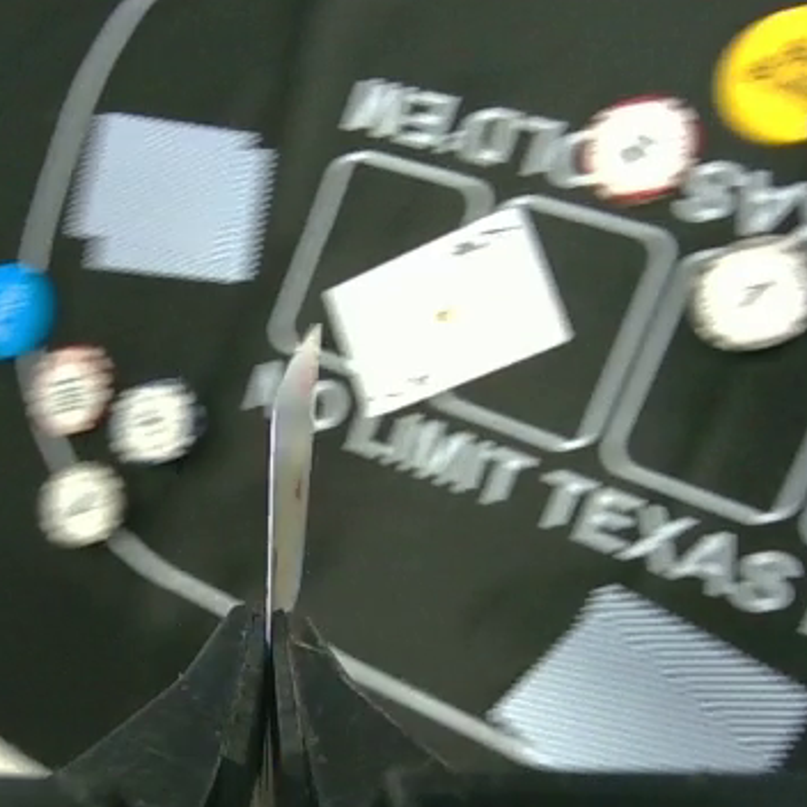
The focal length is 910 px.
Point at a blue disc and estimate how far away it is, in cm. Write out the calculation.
Location: (8, 299)
Edge pixels: (4, 264), (4, 358)
Span in the image = 358 - 264 = 94 px
Physical span ~ 5.0 cm
Depth = focal length * physical span / span in the image = 910 * 5.0 / 94 = 48.4 cm
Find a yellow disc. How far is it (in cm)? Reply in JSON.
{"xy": [787, 58], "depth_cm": 33.9}
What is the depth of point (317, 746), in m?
0.09
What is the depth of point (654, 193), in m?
0.35
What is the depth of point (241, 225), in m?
0.43
